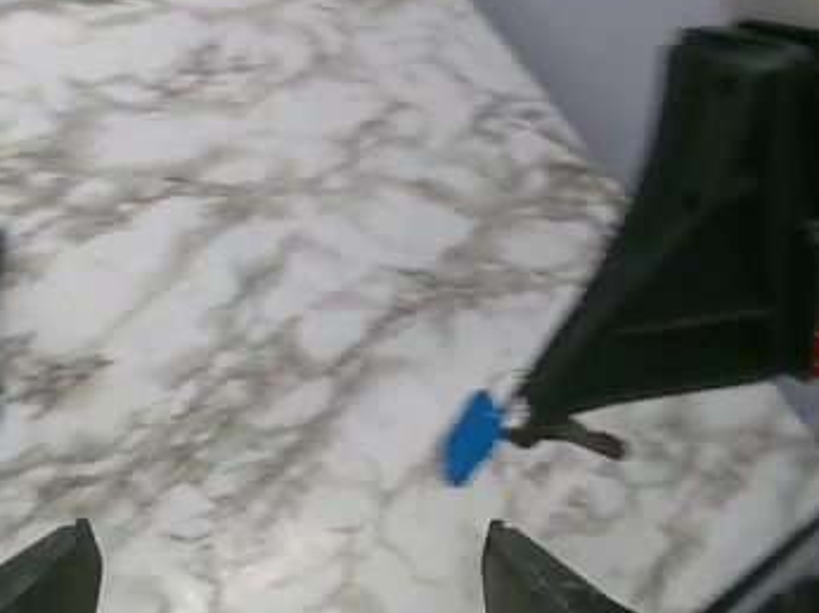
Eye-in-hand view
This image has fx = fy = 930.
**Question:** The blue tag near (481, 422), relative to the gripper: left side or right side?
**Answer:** right

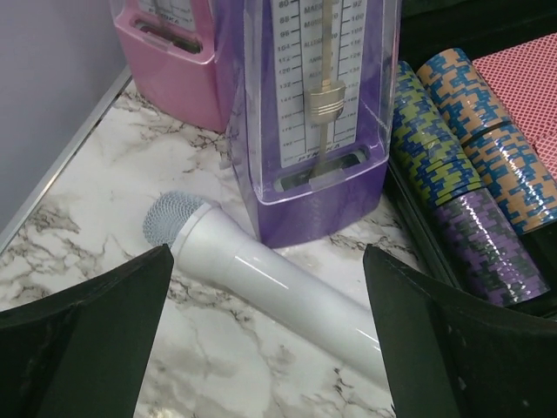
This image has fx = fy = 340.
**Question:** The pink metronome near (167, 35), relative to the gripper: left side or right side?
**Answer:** left

